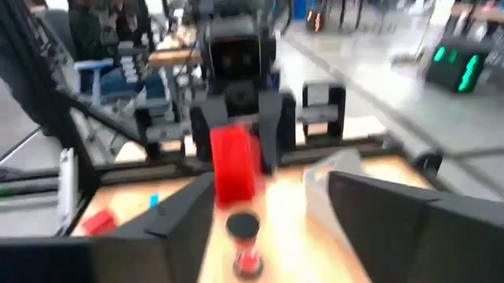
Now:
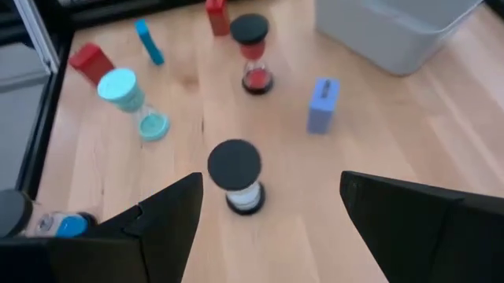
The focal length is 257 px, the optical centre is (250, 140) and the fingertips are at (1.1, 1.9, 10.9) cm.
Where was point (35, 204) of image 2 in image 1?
out of view
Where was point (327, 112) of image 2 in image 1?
out of view
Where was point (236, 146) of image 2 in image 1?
out of view
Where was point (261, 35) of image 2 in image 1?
[253, 232]
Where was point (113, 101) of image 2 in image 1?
out of view
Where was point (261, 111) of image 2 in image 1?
out of view
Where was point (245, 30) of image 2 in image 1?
[240, 227]
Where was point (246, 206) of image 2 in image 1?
out of view
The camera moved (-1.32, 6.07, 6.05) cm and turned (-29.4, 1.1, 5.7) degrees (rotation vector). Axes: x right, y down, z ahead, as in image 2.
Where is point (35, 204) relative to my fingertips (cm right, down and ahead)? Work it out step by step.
Same point in image 1: out of view, so can't triangulate
Depth by eye ≈ 23.6 cm
Right of the camera ≈ -20.0 cm
Down from the camera ≈ 6.0 cm
From the fingertips = (right, down, depth) - fingertips = (-20.0, 6.0, 23.6) - (1.1, 1.9, 10.9) = (-21.1, 4.1, 12.7) cm
Between the fingers? no
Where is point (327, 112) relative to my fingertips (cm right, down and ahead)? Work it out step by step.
Same point in image 1: out of view, so can't triangulate
Depth by eye ≈ 29.0 cm
Right of the camera = (x - centre x) · depth / focal length = (327 - 250) · 29.0 / 257 = 8.7 cm
Down from the camera = (y - centre y) · depth / focal length = (112 - 140) · 29.0 / 257 = -3.2 cm
From the fingertips = (right, down, depth) - fingertips = (8.7, -3.2, 29.0) - (1.1, 1.9, 10.9) = (7.6, -5.1, 18.1) cm
Between the fingers? no
